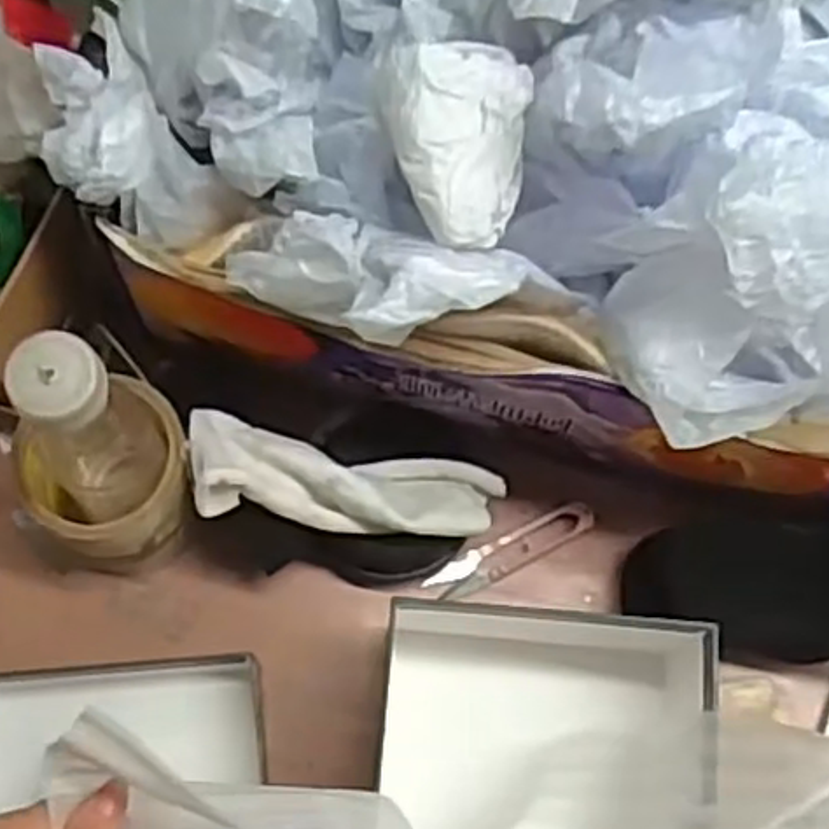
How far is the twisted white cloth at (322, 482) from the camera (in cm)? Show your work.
Endpoints: (190, 461), (491, 523)
True size ≈ 15.8 cm
Size in the image = √((491 − 190)² + (523 − 461)²) = 307 px
Focal length ≈ 1100 px
Depth = focal length × true size ÷ size in the image = 1100 × 15.8 ÷ 307 = 56.6 cm
